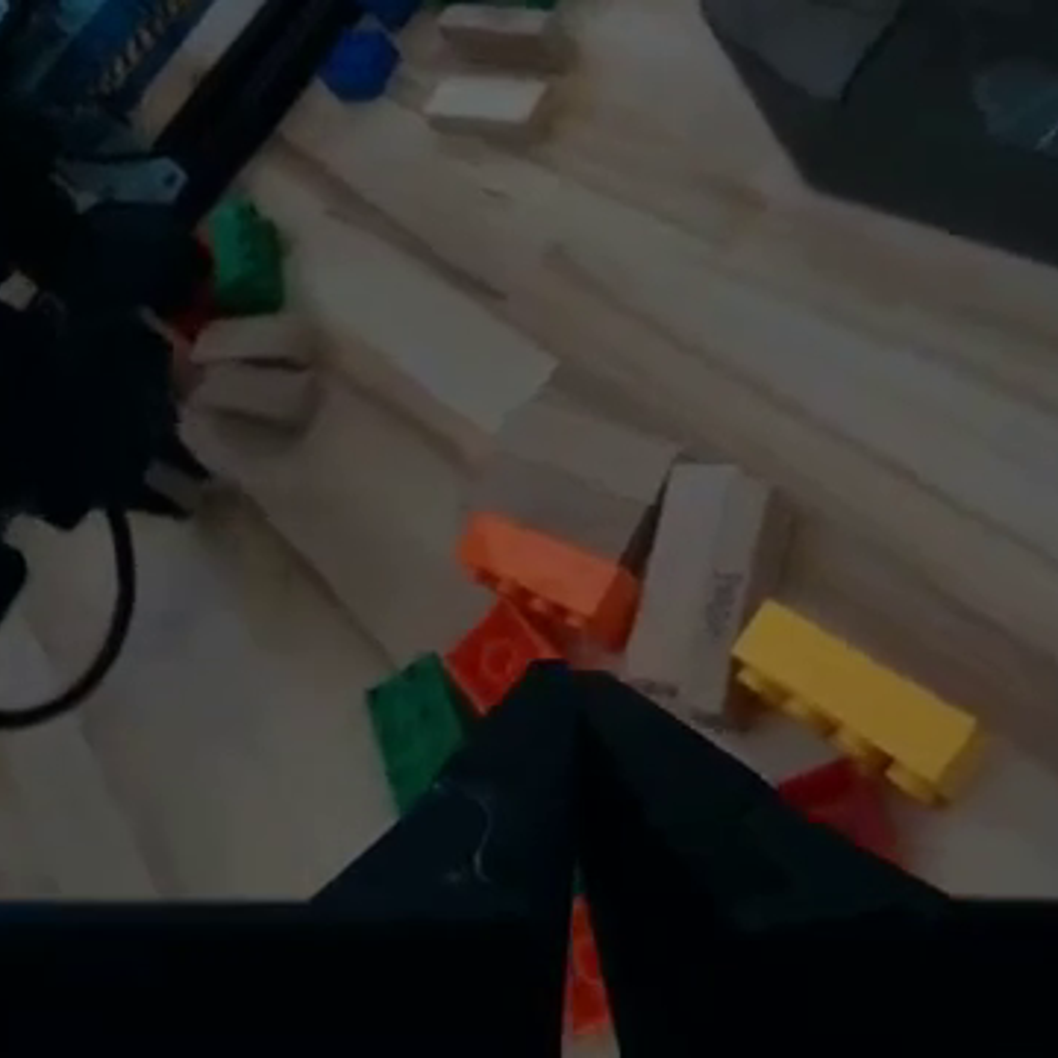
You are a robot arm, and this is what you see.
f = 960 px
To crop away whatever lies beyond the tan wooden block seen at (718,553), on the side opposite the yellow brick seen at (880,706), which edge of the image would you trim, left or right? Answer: Left
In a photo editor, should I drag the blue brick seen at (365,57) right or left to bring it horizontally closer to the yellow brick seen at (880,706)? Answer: Right
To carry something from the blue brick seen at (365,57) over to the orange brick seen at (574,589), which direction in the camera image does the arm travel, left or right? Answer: Right
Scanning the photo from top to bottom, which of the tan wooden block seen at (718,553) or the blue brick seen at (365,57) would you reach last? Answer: The tan wooden block
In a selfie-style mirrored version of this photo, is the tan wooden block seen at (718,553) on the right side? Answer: No
